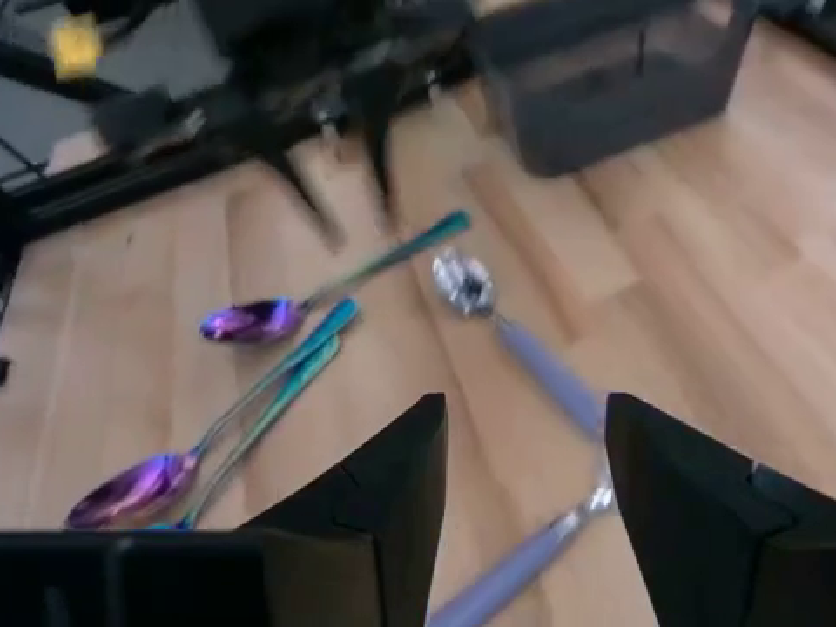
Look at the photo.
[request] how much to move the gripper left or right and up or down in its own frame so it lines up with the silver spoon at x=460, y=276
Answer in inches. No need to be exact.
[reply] The alignment correction needed for the silver spoon at x=460, y=276 in the gripper frame is 1 in to the left and 2 in down.
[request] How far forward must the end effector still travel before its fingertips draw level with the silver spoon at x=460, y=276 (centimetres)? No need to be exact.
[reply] 26 cm from the fingertips.
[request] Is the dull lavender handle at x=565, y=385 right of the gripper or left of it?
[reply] Hmm, right.
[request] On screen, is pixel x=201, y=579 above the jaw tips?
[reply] No.
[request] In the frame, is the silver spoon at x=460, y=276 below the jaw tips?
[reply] No.
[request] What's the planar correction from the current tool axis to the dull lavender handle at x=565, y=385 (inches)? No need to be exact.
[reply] The sideways and vertical offset from the gripper's axis to the dull lavender handle at x=565, y=385 is 1 in to the right and 4 in down.
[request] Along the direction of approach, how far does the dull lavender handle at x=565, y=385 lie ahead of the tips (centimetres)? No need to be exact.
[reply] About 19 cm along the axis.
